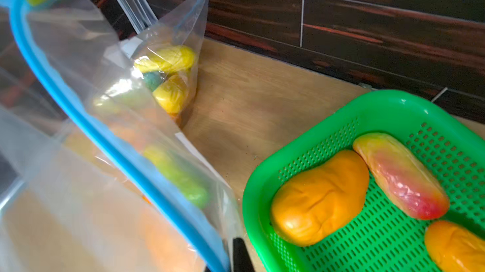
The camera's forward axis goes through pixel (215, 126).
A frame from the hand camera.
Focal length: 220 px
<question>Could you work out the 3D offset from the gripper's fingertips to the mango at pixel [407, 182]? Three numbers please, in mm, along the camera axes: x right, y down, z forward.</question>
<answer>(223, 14, 174)</answer>
